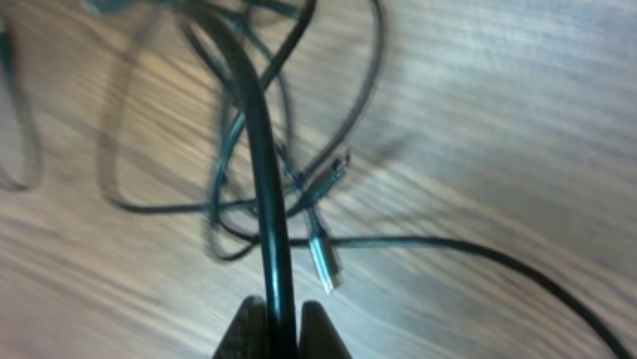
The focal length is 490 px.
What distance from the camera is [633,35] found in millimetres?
245

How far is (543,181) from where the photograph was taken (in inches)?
10.52

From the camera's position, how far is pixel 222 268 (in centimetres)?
33.5

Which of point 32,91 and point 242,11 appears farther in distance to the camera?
point 32,91

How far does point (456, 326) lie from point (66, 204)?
29.4cm

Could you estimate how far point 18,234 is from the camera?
388 millimetres

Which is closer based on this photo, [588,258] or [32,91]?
[588,258]

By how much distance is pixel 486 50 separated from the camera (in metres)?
0.27

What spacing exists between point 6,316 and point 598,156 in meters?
0.46

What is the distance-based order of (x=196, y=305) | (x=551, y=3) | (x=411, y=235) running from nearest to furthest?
(x=551, y=3)
(x=411, y=235)
(x=196, y=305)

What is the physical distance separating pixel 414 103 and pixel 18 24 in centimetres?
31.2

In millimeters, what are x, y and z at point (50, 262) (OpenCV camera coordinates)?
(-216, 66, 382)

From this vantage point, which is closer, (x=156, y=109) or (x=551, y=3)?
(x=551, y=3)

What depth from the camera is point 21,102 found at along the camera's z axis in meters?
0.37

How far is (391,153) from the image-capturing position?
0.949ft

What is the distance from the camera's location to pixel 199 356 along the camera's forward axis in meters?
0.35

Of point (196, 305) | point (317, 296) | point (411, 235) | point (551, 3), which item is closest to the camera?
point (551, 3)

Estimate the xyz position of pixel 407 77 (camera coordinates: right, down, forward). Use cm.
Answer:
(5.1, -6.0, 28.0)

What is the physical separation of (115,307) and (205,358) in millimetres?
81

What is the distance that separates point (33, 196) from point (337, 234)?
0.826 ft

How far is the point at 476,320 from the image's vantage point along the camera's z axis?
0.947 feet

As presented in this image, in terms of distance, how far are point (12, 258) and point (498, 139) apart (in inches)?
15.14

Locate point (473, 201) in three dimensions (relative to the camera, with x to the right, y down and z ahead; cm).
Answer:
(8.7, 1.2, 27.9)
